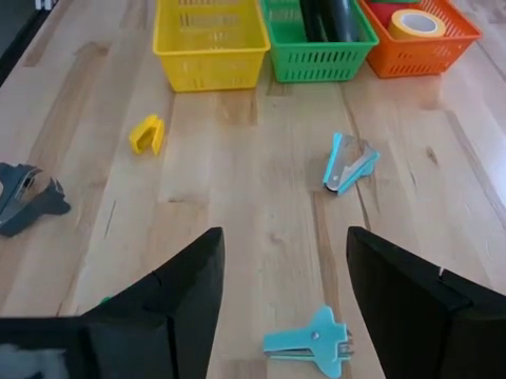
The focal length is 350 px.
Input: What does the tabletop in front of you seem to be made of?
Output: It seems to be made of light-coloured wood.
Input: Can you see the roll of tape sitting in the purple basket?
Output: The basket with the roll of tape in it is orange, not purple.
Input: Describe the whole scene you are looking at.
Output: I'm looking down at a work surface with three colourful baskets lined up along the far side, some of them holding items. Several small office items are scattered across the surface, including a yellow one, two bluish ones and a dark tape dispenser on the left. My two black gripper fingers reach in from the near edge.
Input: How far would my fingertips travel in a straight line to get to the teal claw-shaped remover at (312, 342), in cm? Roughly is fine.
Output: 11cm
